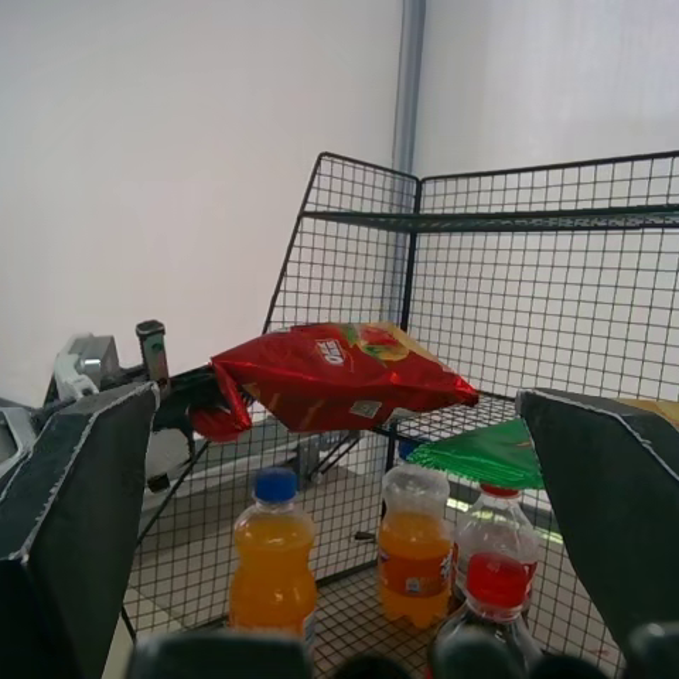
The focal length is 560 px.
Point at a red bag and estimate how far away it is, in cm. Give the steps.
Position in the image: (326, 375)
Edges: (234, 381), (453, 372)
Size in pixels = sqrt((453 - 234)**2 + (381 - 372)**2) = 219 px
Actual size ~ 13.2 cm
Distance = focal length * actual size / size in pixels = 560 * 13.2 / 219 = 33.8 cm
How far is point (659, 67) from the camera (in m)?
0.67
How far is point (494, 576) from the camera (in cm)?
28.2
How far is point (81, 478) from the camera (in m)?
0.07
